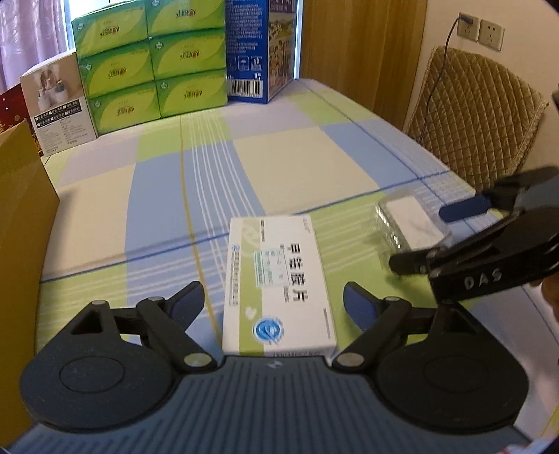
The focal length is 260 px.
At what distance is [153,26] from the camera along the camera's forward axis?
0.975ft

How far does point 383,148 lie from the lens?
36.2 cm

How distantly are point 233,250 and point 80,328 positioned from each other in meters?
0.136

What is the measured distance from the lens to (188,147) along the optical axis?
0.351 metres

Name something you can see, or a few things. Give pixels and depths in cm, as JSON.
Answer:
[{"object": "medicine box", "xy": [277, 284], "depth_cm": 17.5}, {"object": "checked counter", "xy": [216, 164], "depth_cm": 32.0}]

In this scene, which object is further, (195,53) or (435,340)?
(195,53)

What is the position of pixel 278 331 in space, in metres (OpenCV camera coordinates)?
(0.003, 0.067, 0.151)

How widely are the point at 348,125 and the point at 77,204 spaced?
431mm

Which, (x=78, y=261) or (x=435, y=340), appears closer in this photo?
(x=435, y=340)

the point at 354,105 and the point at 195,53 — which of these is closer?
the point at 195,53

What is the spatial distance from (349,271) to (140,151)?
332 mm

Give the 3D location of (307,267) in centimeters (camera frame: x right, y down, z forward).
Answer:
(2.4, 3.3, 18.7)

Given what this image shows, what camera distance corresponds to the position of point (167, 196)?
0.900ft

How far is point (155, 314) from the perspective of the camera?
8.2cm

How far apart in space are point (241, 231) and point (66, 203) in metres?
0.256

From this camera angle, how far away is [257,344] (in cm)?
14.4

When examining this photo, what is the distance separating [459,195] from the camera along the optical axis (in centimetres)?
29.3

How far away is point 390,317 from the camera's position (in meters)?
0.080
